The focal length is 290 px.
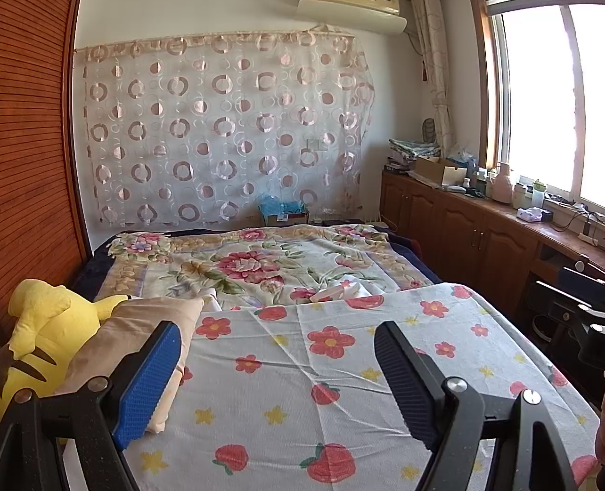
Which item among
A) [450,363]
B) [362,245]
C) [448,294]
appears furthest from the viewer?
[362,245]

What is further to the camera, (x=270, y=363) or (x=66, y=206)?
(x=66, y=206)

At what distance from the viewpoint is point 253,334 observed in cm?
38.9

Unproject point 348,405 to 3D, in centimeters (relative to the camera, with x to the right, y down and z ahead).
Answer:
(5.4, 17.3, 28.1)

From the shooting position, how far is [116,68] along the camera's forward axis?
1.420 meters

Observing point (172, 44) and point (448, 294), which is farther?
point (172, 44)

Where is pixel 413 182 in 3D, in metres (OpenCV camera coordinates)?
(0.763, -0.426, 1.859)

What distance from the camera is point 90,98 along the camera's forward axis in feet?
4.708

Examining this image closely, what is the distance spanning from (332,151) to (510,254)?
1.393 metres

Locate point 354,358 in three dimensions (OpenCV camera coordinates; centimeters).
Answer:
(6.9, 14.3, 34.9)

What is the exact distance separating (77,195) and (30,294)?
0.790 m

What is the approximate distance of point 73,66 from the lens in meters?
1.292

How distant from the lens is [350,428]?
0.251 meters

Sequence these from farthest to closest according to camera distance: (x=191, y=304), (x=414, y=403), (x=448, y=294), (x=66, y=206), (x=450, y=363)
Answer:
(x=66, y=206), (x=448, y=294), (x=191, y=304), (x=450, y=363), (x=414, y=403)

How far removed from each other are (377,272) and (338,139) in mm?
1265

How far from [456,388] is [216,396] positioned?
0.286 m

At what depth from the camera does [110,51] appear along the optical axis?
1.352 metres

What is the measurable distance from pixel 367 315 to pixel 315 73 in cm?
191.8

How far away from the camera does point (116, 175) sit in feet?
5.577

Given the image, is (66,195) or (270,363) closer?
(270,363)

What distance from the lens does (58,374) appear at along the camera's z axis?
0.347 meters

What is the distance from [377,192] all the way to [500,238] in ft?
3.892

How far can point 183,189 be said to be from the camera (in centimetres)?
187.9
